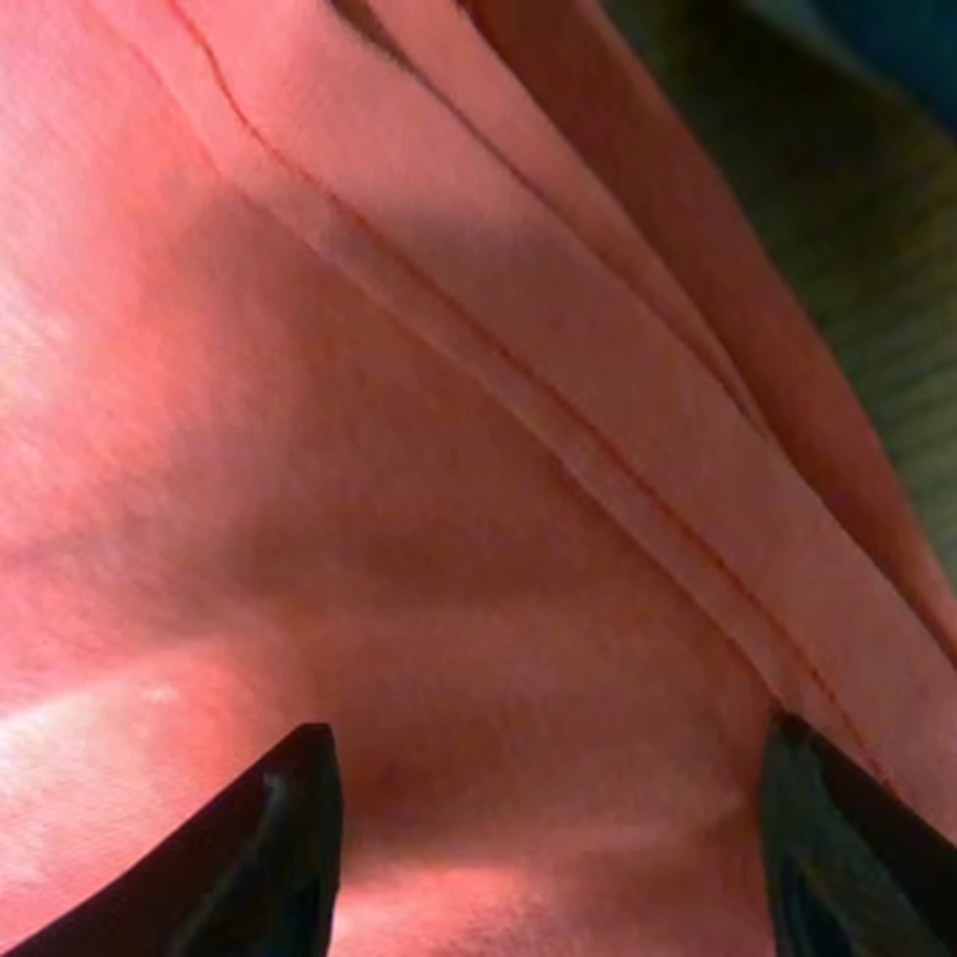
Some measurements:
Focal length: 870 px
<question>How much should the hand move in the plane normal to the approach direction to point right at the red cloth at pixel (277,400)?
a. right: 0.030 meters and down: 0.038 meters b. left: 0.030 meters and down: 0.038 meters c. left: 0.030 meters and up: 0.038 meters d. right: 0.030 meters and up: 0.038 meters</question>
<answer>c</answer>
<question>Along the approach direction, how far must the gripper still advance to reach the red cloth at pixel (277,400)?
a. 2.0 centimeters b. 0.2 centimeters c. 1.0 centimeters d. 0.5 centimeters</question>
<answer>a</answer>
